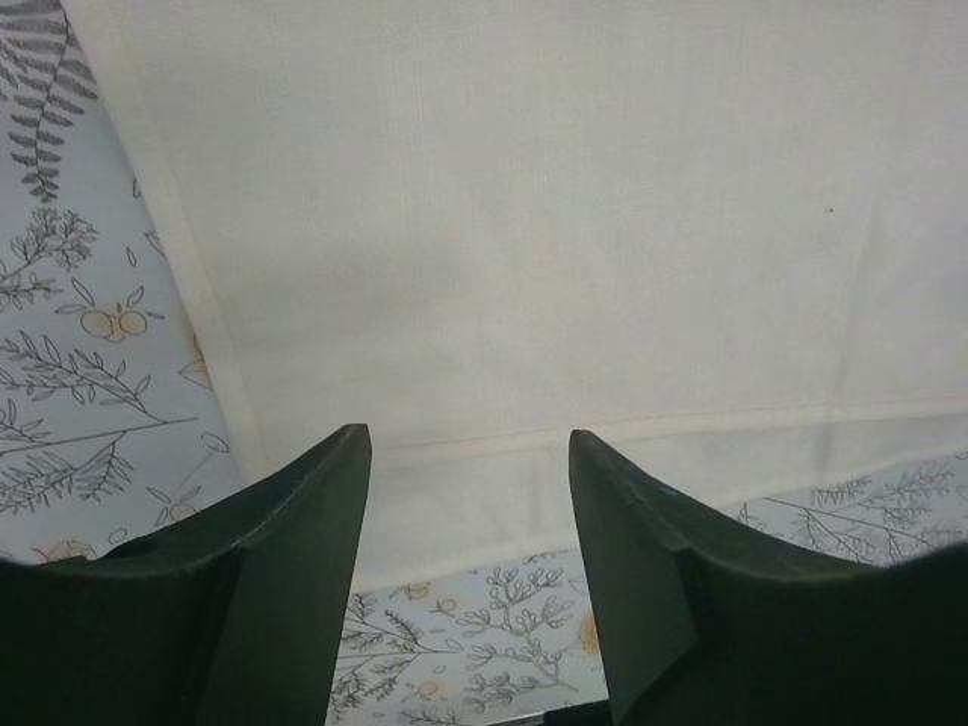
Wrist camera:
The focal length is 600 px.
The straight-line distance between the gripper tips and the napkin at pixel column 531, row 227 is 8 centimeters.
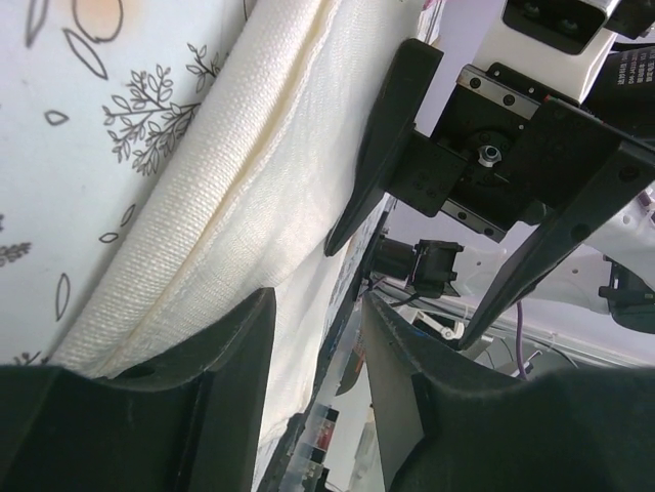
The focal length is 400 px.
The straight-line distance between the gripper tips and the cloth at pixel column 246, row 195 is 6 centimeters.
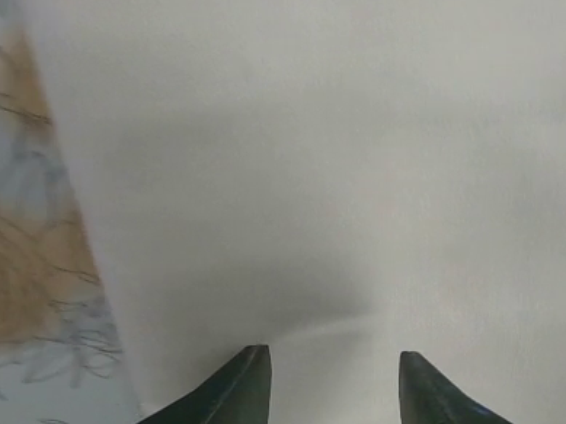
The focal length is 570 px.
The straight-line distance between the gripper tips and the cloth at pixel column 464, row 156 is 6 centimeters.
